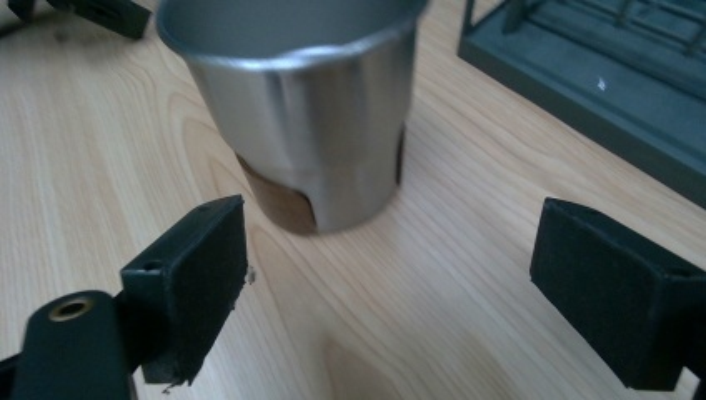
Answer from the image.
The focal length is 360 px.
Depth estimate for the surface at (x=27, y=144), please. about 0.201 m
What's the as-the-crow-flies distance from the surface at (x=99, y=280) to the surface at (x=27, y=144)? about 0.115 m
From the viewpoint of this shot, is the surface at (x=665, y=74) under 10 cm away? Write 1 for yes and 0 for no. 0
